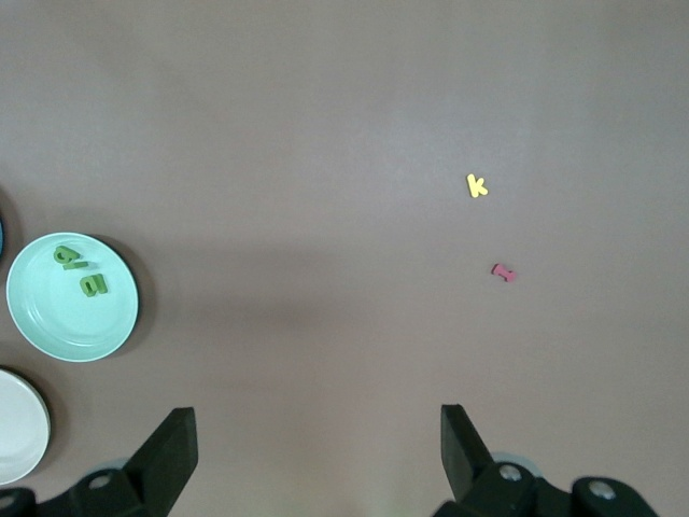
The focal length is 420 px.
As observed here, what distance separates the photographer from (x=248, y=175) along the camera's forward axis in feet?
2.002

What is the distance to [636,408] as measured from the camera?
0.647 m

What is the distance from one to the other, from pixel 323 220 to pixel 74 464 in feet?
1.927

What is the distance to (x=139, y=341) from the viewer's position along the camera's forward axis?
2.146 feet

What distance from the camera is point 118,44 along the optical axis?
1.929ft

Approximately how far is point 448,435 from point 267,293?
1.714 ft

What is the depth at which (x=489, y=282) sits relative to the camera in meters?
0.624

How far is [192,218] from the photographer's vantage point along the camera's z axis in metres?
0.622

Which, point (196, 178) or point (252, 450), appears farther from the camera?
point (252, 450)

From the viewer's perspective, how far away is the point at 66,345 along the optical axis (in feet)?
2.103

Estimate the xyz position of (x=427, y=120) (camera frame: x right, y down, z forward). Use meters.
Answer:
(0.115, -0.199, 0.591)

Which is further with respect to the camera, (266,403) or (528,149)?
(266,403)

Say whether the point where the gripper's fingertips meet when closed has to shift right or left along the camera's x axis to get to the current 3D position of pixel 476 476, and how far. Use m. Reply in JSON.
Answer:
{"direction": "right", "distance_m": 0.046}

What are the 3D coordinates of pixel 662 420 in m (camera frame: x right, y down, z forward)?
(0.496, 0.252, 0.649)

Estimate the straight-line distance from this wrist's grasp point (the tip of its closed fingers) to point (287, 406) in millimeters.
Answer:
537

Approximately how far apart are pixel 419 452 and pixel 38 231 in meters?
0.690

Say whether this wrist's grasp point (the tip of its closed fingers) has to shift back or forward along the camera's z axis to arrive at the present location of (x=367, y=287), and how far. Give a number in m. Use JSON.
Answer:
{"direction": "forward", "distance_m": 0.467}

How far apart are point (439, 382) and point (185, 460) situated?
0.563 metres

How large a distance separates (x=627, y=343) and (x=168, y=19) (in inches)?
32.50

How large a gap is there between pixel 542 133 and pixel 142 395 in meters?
0.732

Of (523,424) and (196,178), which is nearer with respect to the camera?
(196,178)

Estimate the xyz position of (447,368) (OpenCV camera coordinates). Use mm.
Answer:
(156, 169, 647)

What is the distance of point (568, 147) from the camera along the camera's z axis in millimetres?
590

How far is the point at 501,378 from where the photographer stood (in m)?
0.646

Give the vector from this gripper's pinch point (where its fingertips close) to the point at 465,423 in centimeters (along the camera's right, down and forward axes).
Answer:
(4.8, -0.8, -3.3)
